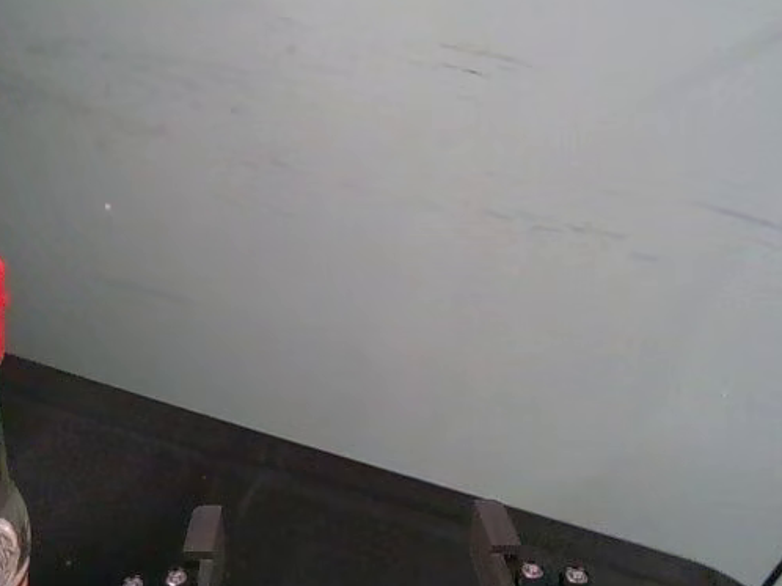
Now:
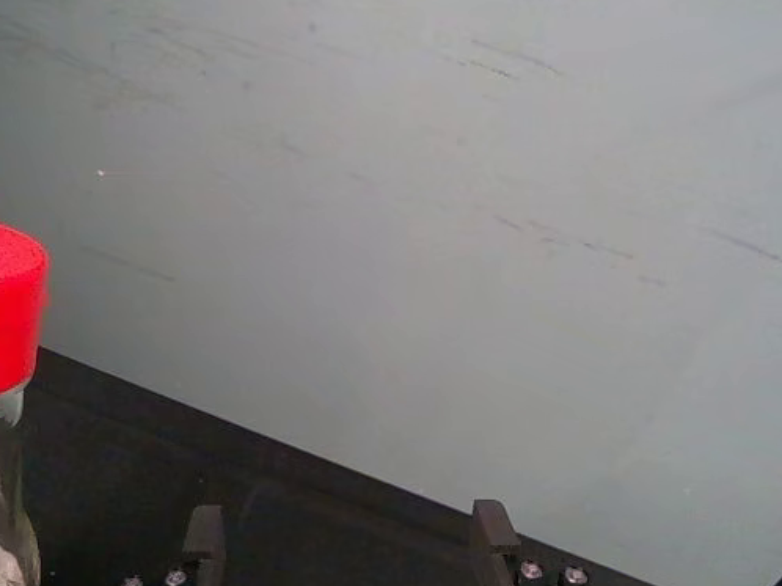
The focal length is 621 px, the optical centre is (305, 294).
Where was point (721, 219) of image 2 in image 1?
[707, 191]
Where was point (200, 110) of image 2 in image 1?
[194, 138]
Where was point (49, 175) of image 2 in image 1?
[60, 213]
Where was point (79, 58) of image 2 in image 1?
[78, 102]
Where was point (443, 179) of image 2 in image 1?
[431, 180]
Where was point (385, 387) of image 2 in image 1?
[397, 386]
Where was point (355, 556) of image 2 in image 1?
[353, 537]
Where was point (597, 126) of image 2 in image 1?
[573, 114]
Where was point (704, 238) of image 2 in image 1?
[692, 211]
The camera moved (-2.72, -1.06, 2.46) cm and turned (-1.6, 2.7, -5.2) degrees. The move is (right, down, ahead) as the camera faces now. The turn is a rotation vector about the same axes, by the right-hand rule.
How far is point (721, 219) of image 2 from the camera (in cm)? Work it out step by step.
Match in image 1: (707, 191)
Lens distortion: small
Corrected for the turn = (707, 191) rotated by (1.6, -2.7, 5.2) degrees = (676, 211)
Parallax in x = 676 − 721 = -45 px
Pixels from centre = 676 − 305 = 371 px
Depth = (focal length × move right − pixels from centre × move ahead) ÷ parallax = (621 × (-2.72) − 371 × 2.46) ÷ (-45) = (-1689.12 − 912.66) ÷ (-45) = -2601.78 ÷ (-45) = 57.8 cm
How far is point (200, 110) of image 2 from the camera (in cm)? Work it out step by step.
Match in image 1: (194, 138)
Lens distortion: small
Corrected for the turn = (194, 138) rotated by (1.6, -2.7, 5.2) degrees = (178, 107)
Parallax in x = 178 − 200 = -22 px
Pixels from centre = 178 − 305 = -127 px
Depth = (focal length × move right − pixels from centre × move ahead) ÷ parallax = (621 × (-2.72) − (-127) × 2.46) ÷ (-22) = (-1689.12 − (-312.42)) ÷ (-22) = -1376.7 ÷ (-22) = 62.6 cm
